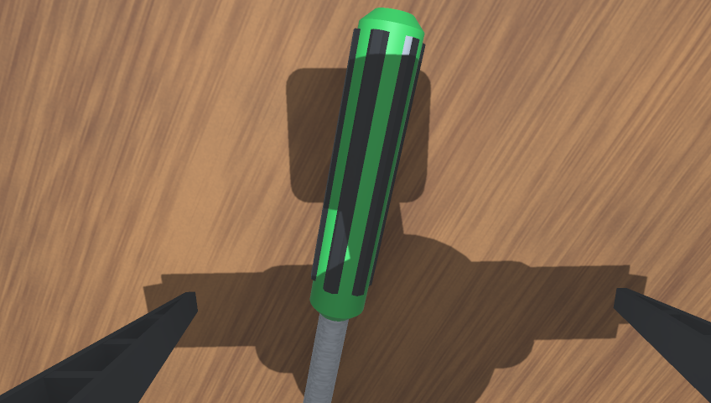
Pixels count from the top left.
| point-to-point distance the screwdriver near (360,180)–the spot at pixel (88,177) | 7.5 cm. |
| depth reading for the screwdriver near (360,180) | 9.2 cm. |
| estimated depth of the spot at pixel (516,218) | 11.2 cm. |
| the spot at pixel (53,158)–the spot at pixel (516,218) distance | 12.8 cm. |
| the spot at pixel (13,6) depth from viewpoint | 9.4 cm. |
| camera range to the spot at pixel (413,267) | 11.6 cm. |
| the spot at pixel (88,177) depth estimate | 10.6 cm. |
